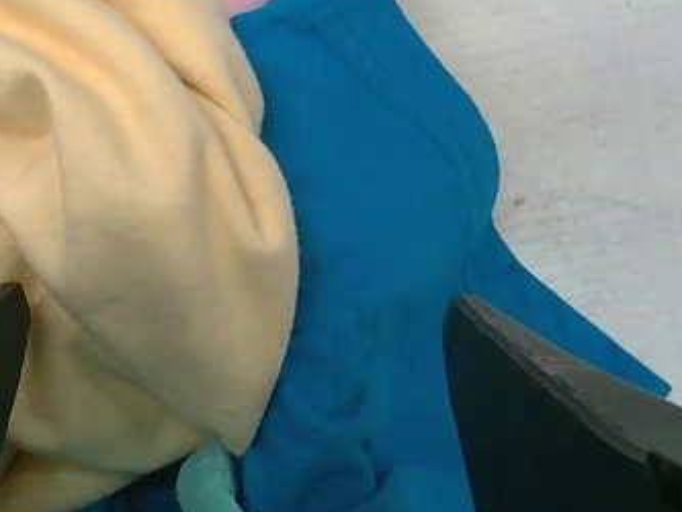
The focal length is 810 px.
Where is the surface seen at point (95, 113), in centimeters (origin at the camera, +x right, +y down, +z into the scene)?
(-4.0, -2.3, 12.8)

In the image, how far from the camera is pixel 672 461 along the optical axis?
77mm

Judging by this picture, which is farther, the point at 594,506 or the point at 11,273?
the point at 11,273

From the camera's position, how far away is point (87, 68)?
0.133 m

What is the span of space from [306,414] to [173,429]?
0.028 meters

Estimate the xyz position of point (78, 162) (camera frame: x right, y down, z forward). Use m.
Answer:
(-0.043, -0.015, 0.127)

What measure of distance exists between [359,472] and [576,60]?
0.507ft

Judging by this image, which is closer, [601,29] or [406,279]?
[406,279]

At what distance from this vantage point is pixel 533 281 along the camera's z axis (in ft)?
0.760

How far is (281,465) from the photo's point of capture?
0.483ft

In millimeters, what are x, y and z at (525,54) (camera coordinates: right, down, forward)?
(56, -62, 250)

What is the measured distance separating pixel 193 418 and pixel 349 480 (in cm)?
3.1

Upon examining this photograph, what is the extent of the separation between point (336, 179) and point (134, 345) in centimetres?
5.2

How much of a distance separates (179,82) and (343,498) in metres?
0.080

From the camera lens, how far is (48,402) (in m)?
0.149

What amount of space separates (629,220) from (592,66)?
0.158 ft

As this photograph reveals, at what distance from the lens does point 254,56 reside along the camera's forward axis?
16.2 centimetres

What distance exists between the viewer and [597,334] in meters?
0.226

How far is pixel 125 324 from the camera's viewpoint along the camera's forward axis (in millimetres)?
137

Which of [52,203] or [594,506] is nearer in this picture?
[594,506]

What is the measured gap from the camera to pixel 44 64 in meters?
0.129

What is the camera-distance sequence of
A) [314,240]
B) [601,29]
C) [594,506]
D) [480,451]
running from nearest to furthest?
1. [594,506]
2. [480,451]
3. [314,240]
4. [601,29]

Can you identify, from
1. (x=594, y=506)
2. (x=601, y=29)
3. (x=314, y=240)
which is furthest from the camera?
(x=601, y=29)
